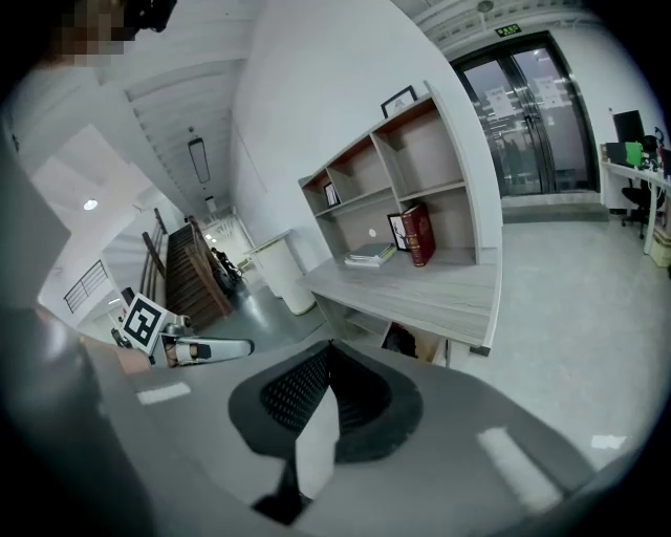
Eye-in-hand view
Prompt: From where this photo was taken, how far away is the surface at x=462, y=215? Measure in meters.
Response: 0.480 m

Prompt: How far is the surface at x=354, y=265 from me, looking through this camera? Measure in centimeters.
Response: 84.9 cm

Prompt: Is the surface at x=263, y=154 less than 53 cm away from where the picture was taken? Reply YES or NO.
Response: NO

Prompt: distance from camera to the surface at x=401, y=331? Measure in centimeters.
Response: 45.6 cm

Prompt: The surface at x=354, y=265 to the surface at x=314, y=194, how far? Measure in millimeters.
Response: 539 mm

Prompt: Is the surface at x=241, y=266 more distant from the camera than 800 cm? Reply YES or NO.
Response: NO

